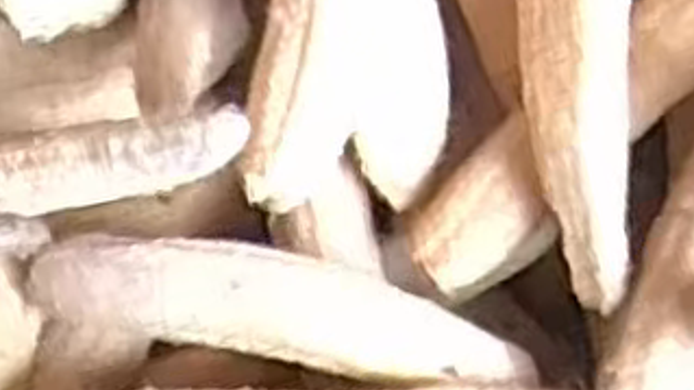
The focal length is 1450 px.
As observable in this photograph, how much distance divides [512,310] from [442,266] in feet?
0.842

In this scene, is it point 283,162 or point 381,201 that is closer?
point 283,162

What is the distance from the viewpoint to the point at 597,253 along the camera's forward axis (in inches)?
36.39

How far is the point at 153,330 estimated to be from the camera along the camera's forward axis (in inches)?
36.04

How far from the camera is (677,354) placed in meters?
0.905

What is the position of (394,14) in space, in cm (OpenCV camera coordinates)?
(3.0, -11.4, 93.2)

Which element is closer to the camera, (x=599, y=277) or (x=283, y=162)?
(x=283, y=162)

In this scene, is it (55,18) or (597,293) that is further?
(597,293)

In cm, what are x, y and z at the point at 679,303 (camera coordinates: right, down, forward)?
(20.4, 6.7, 91.2)

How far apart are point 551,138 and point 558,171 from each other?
0.021 m

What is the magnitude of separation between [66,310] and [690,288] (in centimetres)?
39.1

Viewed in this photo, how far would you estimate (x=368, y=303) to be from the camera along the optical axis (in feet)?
3.042

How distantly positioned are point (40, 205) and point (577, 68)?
342 millimetres

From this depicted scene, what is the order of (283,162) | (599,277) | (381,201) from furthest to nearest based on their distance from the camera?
(381,201) > (599,277) > (283,162)

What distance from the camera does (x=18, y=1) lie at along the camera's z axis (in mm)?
827

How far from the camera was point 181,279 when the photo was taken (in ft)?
2.975

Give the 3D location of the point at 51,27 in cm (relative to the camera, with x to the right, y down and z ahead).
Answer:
(-17.2, -9.8, 84.2)

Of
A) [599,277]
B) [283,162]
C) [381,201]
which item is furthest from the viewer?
[381,201]

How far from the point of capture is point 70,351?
0.946m

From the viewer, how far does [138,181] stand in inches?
33.68

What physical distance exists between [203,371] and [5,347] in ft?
0.447

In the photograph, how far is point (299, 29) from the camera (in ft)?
2.713

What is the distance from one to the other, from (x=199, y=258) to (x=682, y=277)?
298mm
